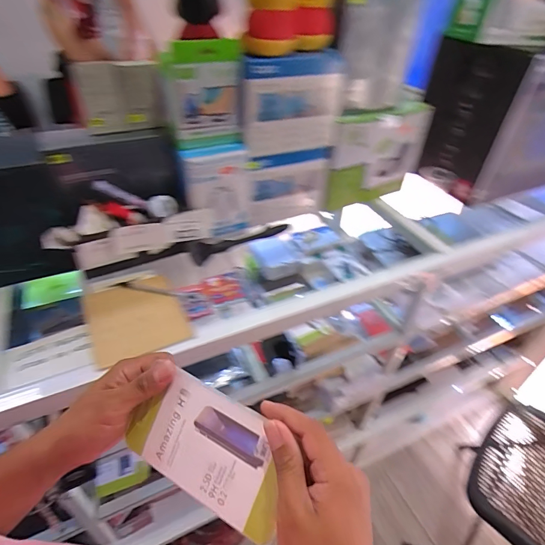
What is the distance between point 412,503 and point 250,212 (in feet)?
4.75

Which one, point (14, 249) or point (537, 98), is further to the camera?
point (537, 98)

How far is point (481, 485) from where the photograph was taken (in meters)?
1.01

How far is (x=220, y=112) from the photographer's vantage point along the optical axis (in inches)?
23.19

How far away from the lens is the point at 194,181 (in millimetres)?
614

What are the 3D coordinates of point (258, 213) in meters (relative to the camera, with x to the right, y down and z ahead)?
(-0.029, -0.120, 0.741)

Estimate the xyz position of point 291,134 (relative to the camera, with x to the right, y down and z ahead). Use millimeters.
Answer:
(35, -252, 666)

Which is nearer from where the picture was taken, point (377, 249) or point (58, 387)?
point (58, 387)

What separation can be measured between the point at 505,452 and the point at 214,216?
1093 mm

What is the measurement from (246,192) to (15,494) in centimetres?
53.6

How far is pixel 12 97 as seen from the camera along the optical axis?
1012mm

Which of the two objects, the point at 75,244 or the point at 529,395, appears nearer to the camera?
the point at 75,244

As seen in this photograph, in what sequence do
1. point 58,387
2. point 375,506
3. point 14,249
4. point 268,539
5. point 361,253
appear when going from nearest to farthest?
point 268,539 → point 58,387 → point 14,249 → point 361,253 → point 375,506

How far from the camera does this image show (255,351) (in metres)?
0.90

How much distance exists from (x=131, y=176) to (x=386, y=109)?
1.724 feet

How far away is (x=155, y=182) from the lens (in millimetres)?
795

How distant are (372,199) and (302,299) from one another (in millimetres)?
382

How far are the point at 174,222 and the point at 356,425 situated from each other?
3.140 feet

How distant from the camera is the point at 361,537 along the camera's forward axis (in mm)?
256

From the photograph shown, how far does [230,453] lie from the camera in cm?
31.5

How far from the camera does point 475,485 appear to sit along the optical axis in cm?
102.1

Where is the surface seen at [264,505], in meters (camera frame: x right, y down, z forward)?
(-0.007, 0.187, 0.299)

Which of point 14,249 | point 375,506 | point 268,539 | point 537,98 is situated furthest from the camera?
point 375,506
